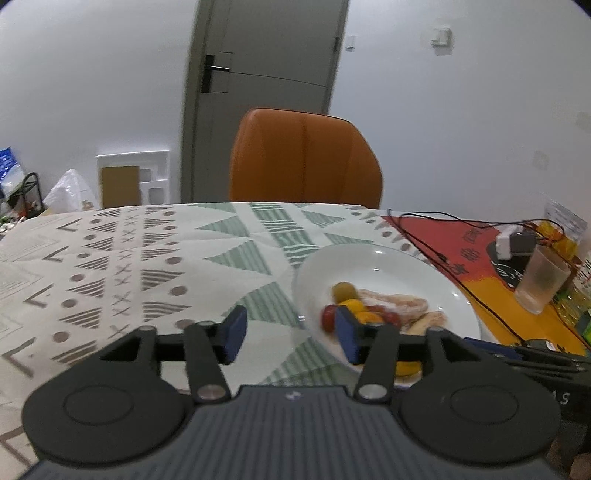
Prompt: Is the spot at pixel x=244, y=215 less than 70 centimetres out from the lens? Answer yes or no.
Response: Yes

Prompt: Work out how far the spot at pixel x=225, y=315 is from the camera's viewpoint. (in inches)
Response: 9.9

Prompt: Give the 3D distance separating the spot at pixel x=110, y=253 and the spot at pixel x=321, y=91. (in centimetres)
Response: 162.0

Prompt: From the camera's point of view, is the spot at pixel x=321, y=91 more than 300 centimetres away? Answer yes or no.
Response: No

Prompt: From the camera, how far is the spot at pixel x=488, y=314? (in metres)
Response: 0.318

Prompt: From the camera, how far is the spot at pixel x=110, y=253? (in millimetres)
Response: 294

